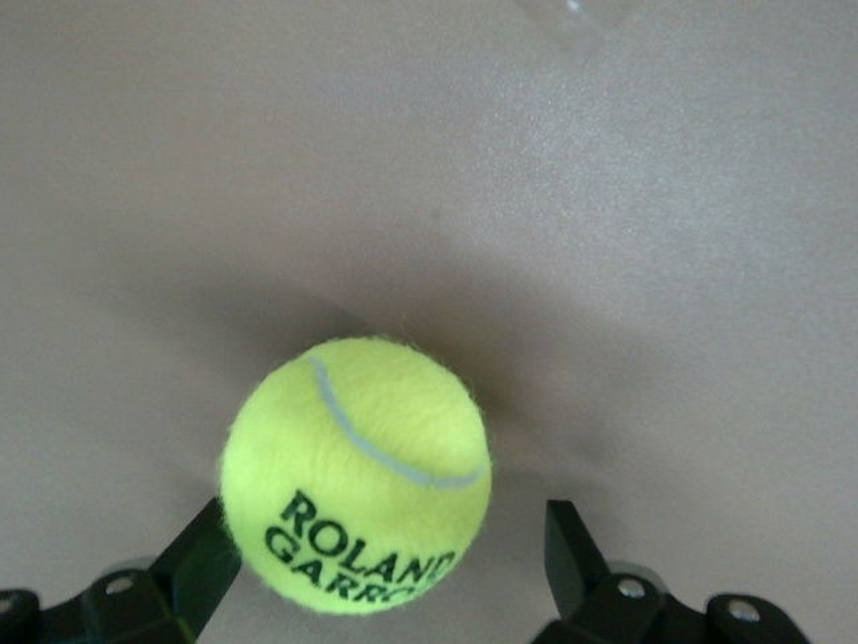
Q1. Give the fingertip-relative position of the tennis ball @ 355,466, gripper frame. Give it in inches.
A1. 0.2 in to the left, 1.4 in up, 2.1 in back

